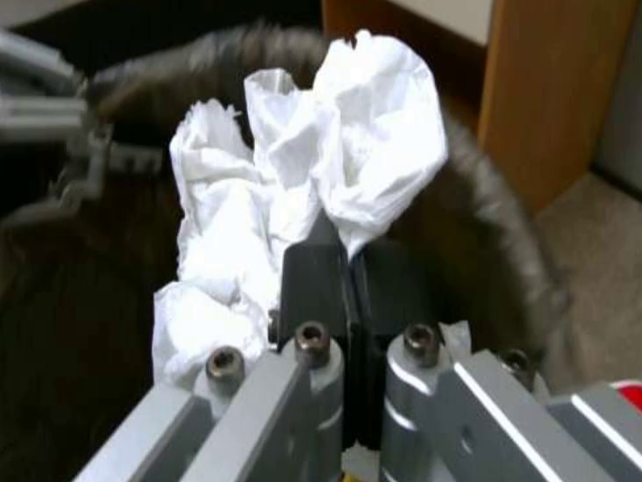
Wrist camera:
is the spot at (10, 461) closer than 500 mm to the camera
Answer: Yep.
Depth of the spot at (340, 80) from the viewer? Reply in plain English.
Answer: From the lens, the spot at (340, 80) is about 141 mm away.
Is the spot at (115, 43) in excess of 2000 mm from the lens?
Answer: Nope.
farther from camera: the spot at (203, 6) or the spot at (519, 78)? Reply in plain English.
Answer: Looking at the spot at (203, 6) and the spot at (519, 78), the one further back is the spot at (203, 6).
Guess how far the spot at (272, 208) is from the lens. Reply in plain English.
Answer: Along the camera's viewing axis, the spot at (272, 208) is 151 mm out.
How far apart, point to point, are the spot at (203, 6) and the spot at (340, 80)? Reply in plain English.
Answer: distance from the spot at (203, 6) to the spot at (340, 80) is roughly 688 mm
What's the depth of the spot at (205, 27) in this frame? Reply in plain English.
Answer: The estimated depth of the spot at (205, 27) from the camera is 763 mm.
